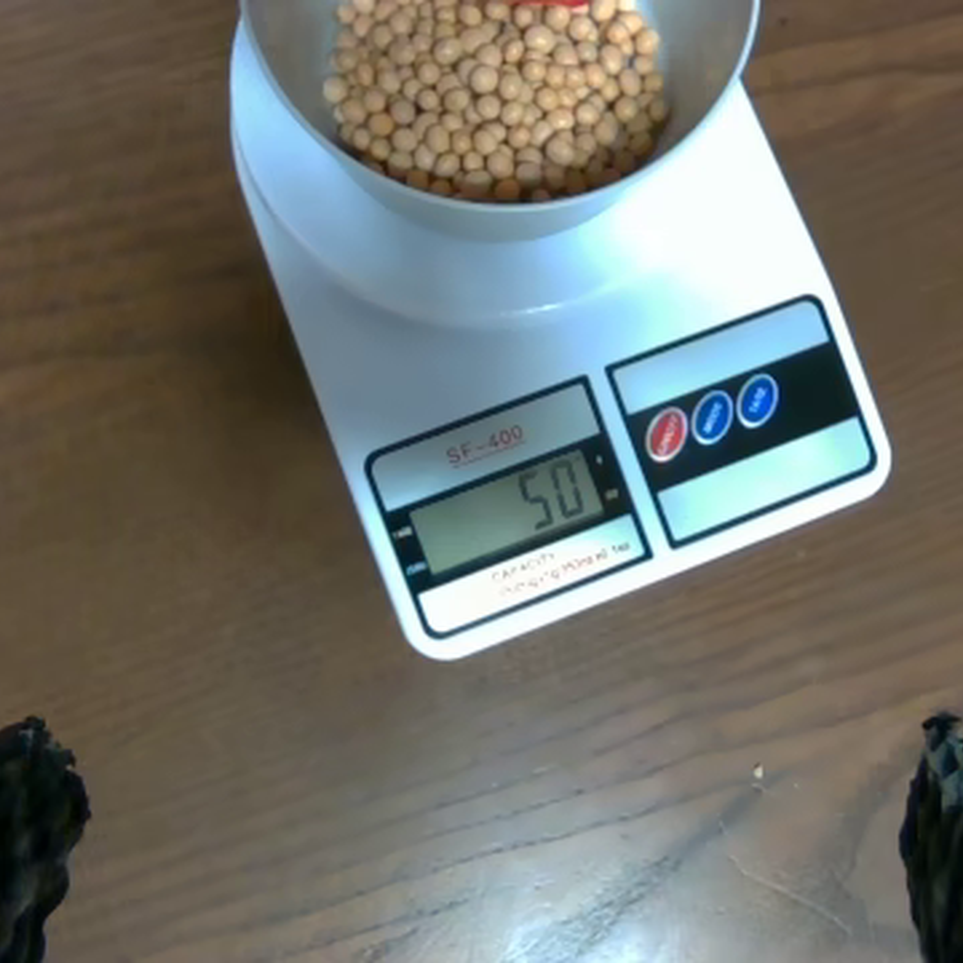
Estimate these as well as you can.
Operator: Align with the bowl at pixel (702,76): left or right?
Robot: Right
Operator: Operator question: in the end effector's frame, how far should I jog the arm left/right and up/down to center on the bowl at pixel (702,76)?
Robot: 5.0 cm to the right; 6.9 cm up
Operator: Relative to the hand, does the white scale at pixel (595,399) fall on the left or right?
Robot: Right
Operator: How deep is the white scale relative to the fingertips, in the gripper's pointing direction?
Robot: 16.7 cm
